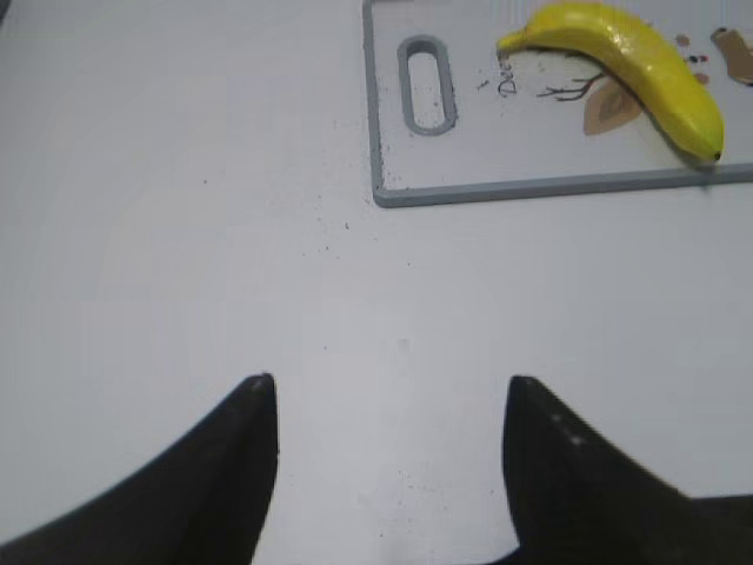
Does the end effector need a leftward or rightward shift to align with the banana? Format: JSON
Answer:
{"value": "right"}
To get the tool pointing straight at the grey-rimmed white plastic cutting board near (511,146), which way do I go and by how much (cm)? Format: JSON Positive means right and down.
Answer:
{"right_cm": 9.5, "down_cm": -0.4}
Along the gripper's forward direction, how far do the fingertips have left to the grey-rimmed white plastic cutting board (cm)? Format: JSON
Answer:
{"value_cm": 33.8}
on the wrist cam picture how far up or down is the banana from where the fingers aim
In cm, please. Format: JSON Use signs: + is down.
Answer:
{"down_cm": -8.5}
